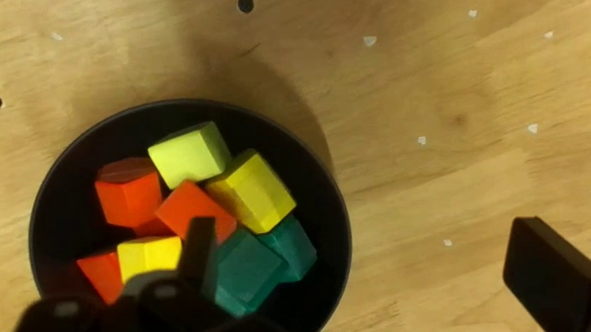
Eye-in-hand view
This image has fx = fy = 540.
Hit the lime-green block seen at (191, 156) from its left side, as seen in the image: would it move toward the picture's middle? Yes.
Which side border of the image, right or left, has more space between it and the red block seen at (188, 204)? Right.
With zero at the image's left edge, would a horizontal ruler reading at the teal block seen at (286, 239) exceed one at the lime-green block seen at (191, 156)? Yes.
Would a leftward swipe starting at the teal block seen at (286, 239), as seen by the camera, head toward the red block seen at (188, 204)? Yes.
